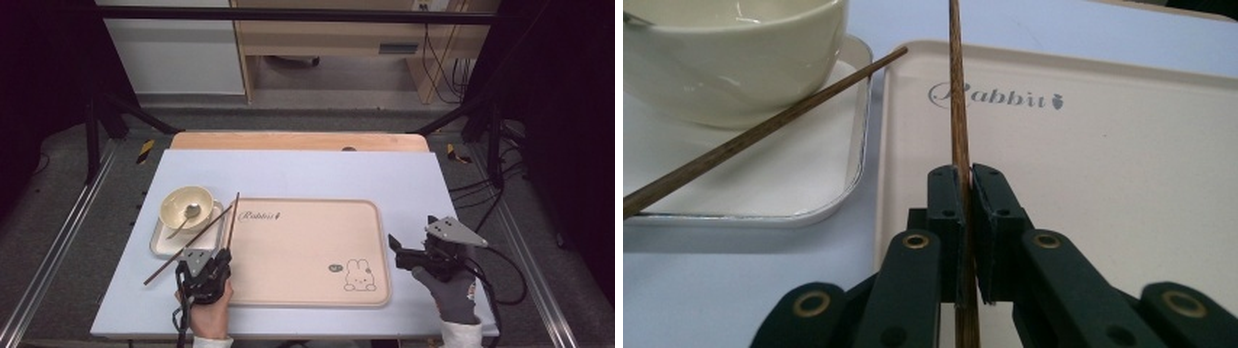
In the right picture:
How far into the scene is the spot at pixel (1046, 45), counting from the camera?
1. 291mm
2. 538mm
1
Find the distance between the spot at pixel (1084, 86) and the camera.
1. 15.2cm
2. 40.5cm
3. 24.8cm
3
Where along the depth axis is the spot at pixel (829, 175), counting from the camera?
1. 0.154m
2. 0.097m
1
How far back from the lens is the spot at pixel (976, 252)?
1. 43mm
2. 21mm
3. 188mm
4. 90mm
4
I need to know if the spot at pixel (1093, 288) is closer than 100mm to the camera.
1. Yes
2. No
1
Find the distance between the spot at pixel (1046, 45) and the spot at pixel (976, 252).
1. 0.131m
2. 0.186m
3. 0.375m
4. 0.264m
4
